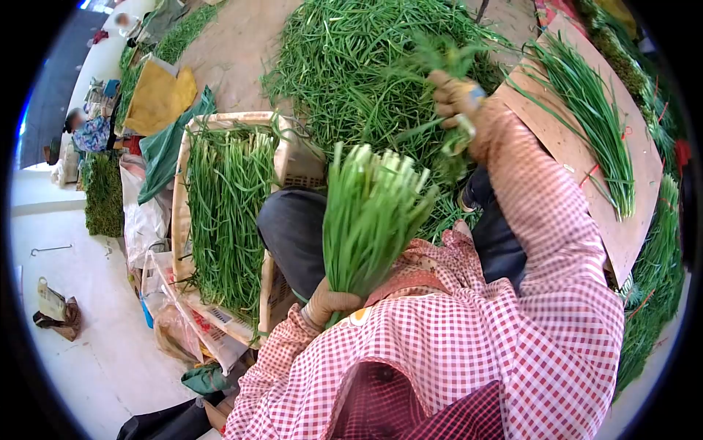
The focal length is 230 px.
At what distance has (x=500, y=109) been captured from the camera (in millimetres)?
220

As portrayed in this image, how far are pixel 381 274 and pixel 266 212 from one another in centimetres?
24.3

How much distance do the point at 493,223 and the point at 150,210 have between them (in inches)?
66.94

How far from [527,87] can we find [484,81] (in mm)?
435

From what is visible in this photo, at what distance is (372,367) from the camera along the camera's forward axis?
17.3 cm

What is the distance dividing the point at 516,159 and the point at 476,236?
0.197 meters

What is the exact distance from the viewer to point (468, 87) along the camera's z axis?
235 millimetres

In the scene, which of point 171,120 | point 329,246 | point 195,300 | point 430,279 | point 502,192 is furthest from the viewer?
point 171,120

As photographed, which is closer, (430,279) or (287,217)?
(430,279)

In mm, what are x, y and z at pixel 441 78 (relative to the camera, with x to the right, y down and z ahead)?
(122, -189, 252)

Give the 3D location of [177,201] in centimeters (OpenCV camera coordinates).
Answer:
(-63.0, -4.9, 62.3)

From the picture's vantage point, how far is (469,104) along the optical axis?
0.234 m

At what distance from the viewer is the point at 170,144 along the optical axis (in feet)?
2.863

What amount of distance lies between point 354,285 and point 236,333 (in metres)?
0.527

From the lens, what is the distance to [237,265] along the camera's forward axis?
1.936ft

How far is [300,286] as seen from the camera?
0.399 m

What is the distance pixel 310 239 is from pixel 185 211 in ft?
1.978

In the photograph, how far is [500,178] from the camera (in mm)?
252

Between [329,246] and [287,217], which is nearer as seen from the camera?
[329,246]

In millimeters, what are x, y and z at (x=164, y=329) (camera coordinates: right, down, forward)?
(-808, 488, 599)

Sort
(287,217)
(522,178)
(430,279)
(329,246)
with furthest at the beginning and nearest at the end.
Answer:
(287,217) > (329,246) > (430,279) > (522,178)

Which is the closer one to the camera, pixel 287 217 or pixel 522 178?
pixel 522 178

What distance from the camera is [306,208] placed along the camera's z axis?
418 millimetres
